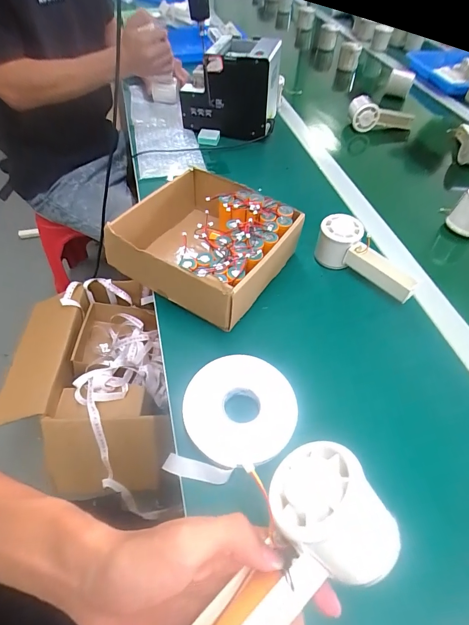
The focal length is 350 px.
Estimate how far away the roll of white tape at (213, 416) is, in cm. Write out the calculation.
Opposite edges: (255, 356), (217, 485)
True size ≈ 13.8 cm
Size in the image = sqrt((255 - 217)^2 + (485 - 356)^2) = 134 px
Distance from the camera = focal length * true size / size in the image = 350 * 13.8 / 134 = 36.0 cm
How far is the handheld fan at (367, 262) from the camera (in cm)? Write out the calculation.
Opposite edges: (317, 238), (415, 284)
True size ≈ 15.0 cm
Size in the image = sqrt((415 - 317)^2 + (284 - 238)^2) = 108 px
Distance from the camera = focal length * true size / size in the image = 350 * 15.0 / 108 = 48.6 cm
